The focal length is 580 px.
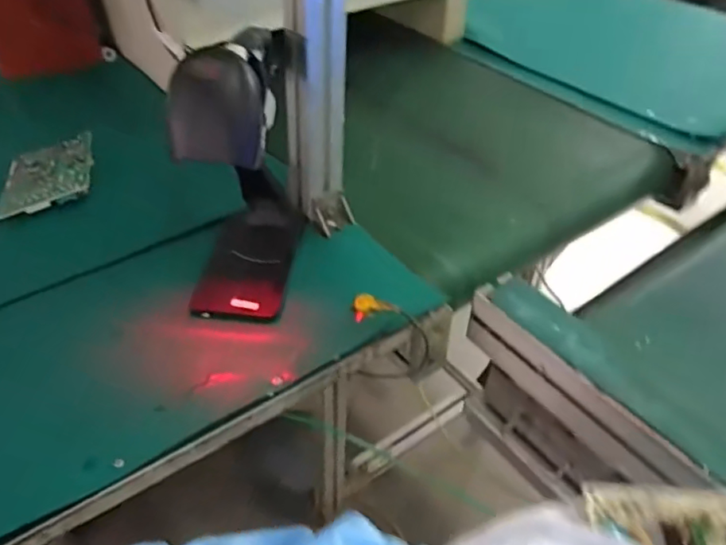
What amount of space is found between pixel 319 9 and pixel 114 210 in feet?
2.29

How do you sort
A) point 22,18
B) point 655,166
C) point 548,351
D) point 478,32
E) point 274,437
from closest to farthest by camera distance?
1. point 548,351
2. point 655,166
3. point 22,18
4. point 478,32
5. point 274,437

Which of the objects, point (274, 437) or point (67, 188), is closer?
point (67, 188)

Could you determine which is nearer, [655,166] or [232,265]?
[232,265]

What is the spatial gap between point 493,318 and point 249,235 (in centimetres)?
24.6

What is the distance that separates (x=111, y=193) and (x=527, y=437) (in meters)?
0.84

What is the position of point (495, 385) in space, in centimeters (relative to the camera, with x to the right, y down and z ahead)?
(12.5, 10.7, 56.0)

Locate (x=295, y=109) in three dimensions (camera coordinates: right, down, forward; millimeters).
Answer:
(-64, -153, 537)

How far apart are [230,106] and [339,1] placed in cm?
14.5

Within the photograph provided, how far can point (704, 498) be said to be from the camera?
296mm

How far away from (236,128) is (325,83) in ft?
0.42

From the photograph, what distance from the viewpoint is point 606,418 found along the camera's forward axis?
42.5cm

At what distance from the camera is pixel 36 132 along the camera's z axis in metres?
0.91

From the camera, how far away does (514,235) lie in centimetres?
59.5

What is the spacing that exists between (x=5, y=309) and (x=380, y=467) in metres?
0.75

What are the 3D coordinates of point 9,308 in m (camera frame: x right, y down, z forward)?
(-0.306, 0.031, 0.483)

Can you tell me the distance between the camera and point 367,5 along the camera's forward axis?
0.86 metres

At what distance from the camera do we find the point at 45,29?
854mm

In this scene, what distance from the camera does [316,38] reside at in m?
0.48

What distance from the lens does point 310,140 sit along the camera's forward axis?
542 mm

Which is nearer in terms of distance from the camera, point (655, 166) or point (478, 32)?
point (655, 166)

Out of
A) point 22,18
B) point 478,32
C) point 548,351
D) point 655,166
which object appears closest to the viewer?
point 548,351

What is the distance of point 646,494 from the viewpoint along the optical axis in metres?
0.29
